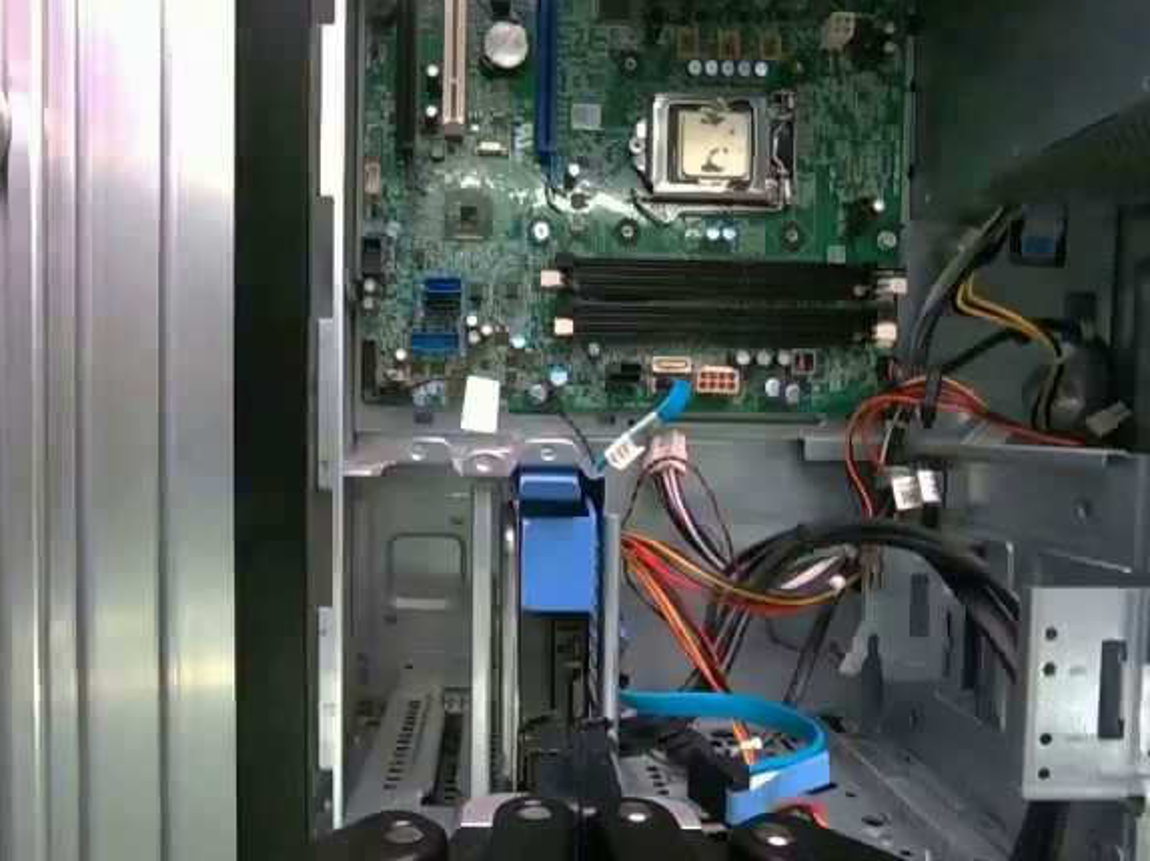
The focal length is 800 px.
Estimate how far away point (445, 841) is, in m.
0.106
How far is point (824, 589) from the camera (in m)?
0.318
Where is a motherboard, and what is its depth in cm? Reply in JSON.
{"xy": [636, 165], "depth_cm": 35.1}
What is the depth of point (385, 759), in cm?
29.2
